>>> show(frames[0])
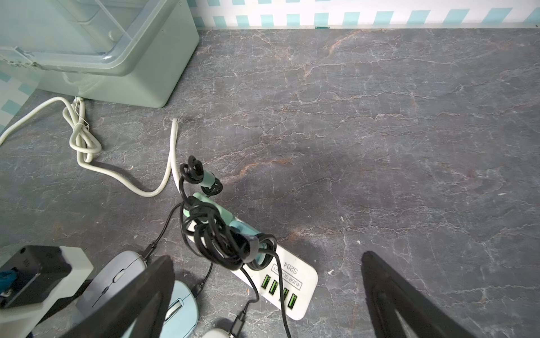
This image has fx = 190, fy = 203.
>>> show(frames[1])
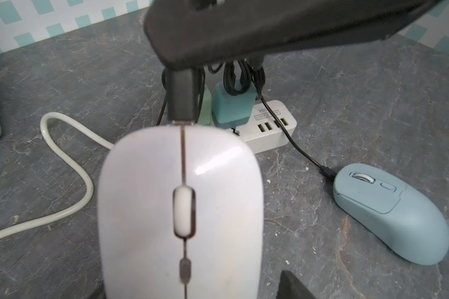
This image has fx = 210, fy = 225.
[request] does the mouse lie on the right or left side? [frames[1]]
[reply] right
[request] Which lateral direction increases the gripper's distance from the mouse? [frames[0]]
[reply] right
